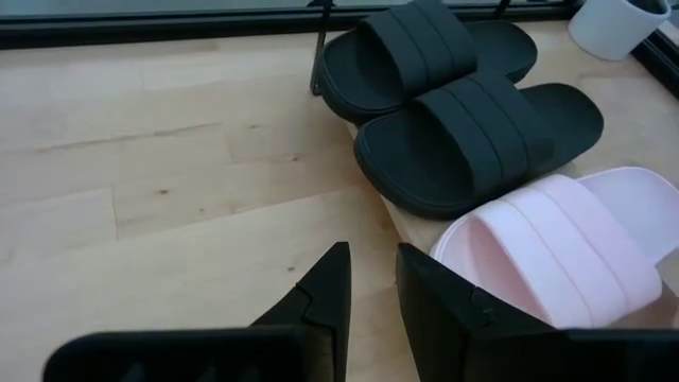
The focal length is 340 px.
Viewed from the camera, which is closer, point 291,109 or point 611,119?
point 291,109

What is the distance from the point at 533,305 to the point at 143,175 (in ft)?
0.955

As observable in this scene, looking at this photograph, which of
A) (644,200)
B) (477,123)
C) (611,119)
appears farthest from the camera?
(611,119)

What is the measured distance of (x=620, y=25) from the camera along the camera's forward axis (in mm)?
476

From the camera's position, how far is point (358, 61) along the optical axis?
283mm

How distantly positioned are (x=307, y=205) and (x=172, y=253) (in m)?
0.109

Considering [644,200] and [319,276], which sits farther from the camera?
[644,200]

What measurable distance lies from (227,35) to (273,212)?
0.698ft

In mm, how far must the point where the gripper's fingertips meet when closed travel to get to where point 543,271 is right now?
142

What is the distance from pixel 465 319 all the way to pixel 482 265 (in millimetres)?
179

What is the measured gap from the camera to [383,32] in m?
0.272

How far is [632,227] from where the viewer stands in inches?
9.69

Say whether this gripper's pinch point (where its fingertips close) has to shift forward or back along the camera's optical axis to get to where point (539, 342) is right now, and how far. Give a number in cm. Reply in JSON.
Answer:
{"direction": "back", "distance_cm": 6.8}

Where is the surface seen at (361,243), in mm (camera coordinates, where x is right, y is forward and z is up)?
(16, 285, -40)

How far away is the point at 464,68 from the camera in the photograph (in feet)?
0.893

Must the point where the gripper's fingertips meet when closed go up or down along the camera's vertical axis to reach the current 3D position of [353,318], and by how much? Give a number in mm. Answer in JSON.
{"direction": "down", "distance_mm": 73}

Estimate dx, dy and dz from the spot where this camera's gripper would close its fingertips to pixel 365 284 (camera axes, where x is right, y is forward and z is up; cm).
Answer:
(0.8, 16.0, -5.2)

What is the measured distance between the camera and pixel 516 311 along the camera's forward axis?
65 mm

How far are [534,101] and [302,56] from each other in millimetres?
236

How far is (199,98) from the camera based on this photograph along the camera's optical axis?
1.051 feet

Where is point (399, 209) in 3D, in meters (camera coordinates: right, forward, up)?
(0.041, 0.251, -0.011)

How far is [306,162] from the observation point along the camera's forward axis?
31.1 cm

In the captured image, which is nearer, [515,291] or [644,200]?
[515,291]

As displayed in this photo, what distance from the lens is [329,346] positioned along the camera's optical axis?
54 mm

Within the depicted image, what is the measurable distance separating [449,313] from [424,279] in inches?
0.55

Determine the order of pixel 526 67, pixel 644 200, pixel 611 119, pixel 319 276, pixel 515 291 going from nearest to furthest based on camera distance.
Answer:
1. pixel 319 276
2. pixel 515 291
3. pixel 644 200
4. pixel 526 67
5. pixel 611 119

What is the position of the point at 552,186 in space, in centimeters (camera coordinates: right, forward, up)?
(13.9, 22.6, 0.6)
